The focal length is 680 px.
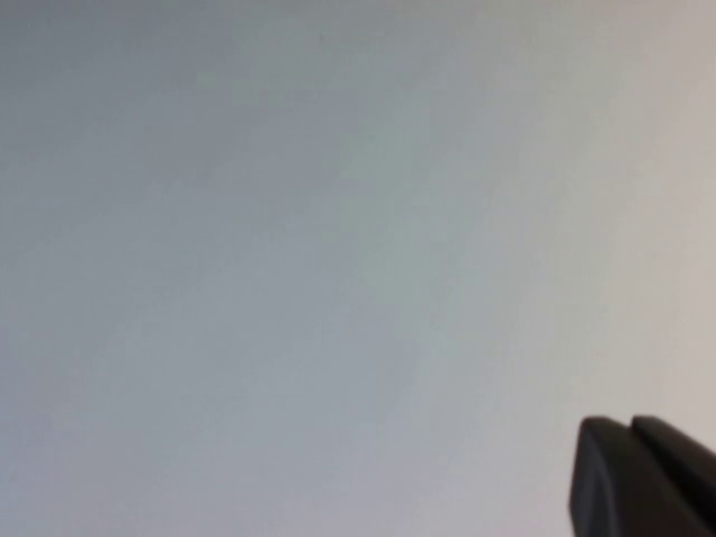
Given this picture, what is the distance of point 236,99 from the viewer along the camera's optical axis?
1.377 ft

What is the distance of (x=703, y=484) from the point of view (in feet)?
0.302

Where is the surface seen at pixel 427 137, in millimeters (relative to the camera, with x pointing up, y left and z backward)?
(94, -46, -437)

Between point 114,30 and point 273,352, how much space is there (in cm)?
21.7

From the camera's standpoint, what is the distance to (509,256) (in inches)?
17.57

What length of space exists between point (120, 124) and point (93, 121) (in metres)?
0.016

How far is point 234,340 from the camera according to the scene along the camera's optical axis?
423mm

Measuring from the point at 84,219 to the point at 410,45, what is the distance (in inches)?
9.03

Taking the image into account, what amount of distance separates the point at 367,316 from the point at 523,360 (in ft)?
0.354

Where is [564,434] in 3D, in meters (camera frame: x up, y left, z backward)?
(-0.100, -0.138, -0.452)

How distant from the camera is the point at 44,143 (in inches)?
16.06

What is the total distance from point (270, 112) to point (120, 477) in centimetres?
24.2

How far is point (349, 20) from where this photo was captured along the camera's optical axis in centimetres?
43.0

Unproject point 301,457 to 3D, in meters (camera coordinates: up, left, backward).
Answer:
(-0.110, 0.034, -0.430)

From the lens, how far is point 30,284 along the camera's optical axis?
40.8 cm

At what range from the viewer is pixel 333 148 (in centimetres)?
42.8

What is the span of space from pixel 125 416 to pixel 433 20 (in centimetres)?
31.4

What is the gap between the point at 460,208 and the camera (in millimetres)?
441
